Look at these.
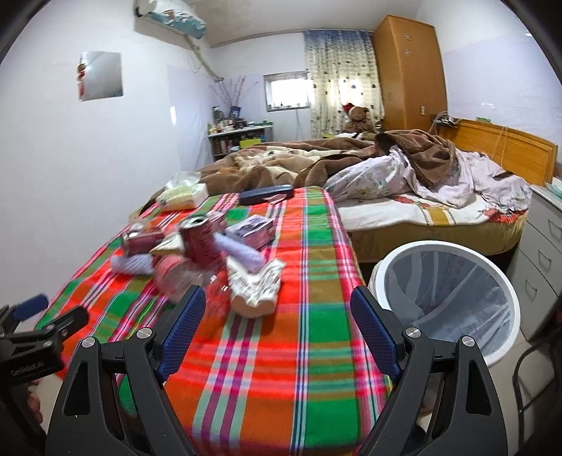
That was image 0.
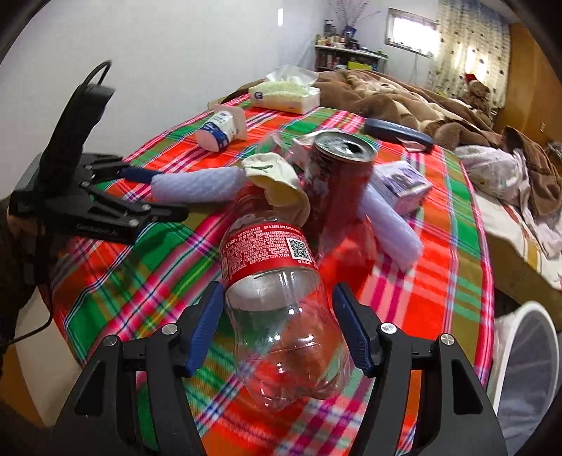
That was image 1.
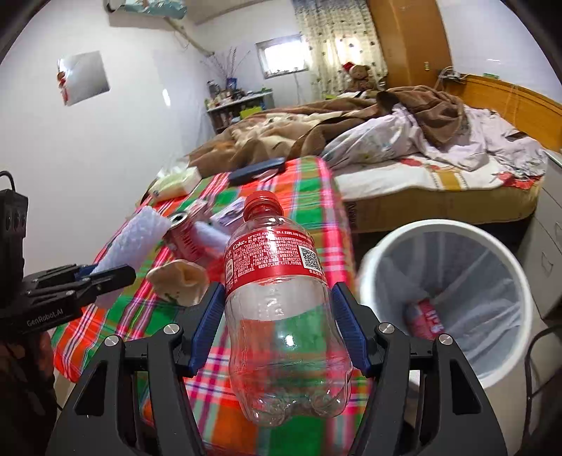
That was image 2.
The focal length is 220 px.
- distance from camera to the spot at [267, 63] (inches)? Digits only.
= 82.7
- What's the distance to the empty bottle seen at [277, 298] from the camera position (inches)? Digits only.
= 3.6
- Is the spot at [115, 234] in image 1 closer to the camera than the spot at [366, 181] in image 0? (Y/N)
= Y
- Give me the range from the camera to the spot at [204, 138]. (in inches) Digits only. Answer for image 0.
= 89.5
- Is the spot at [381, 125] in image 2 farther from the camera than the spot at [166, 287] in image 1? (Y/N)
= Y
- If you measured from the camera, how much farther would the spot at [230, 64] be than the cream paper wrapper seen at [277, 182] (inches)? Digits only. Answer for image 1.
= 36.4
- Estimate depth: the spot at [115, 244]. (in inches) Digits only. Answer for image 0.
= 17.1
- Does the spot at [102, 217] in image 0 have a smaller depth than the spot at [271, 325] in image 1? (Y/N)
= N
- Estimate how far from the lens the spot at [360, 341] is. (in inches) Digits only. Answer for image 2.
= 2.8
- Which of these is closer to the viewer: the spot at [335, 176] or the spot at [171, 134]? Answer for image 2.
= spot at [335, 176]
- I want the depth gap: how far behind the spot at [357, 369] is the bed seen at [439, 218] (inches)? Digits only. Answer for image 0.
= 17.9
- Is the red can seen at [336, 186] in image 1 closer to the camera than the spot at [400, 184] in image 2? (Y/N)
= Y
